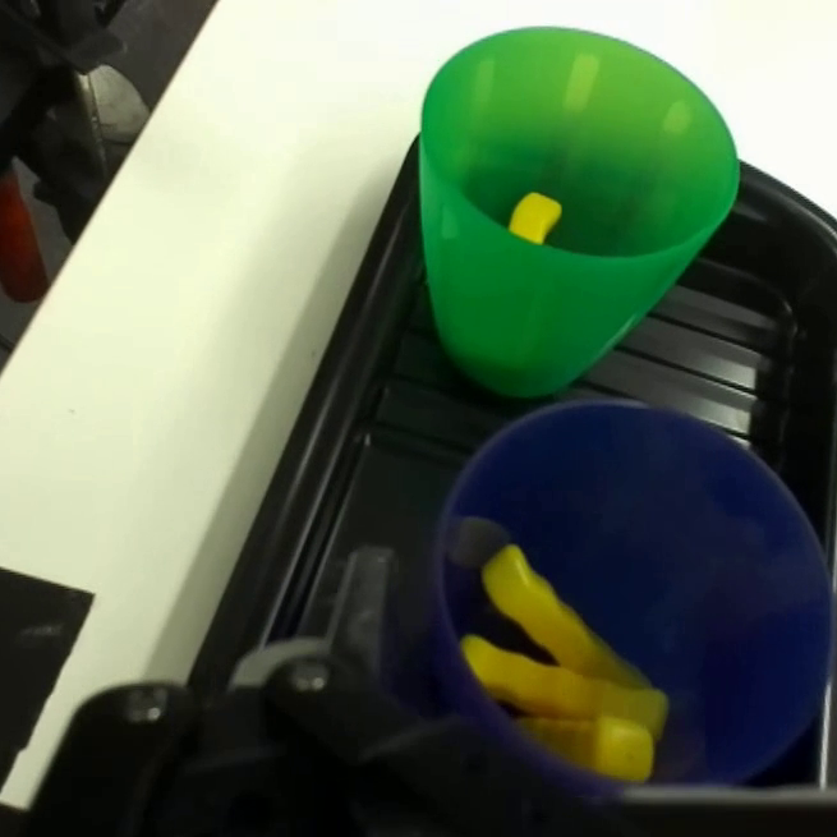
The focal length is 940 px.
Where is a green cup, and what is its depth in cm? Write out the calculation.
Location: (511, 318)
Edge pixels: (433, 321), (658, 58)
Span in the image = sqrt((658 - 433)**2 + (321 - 58)**2) = 346 px
True span ~ 8.9 cm
Depth = focal length * true span / span in the image = 940 * 8.9 / 346 = 24.2 cm
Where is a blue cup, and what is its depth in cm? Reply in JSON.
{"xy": [690, 550], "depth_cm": 21.1}
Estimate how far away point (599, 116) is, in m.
0.26
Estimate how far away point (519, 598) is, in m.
0.22
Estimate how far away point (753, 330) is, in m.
0.31
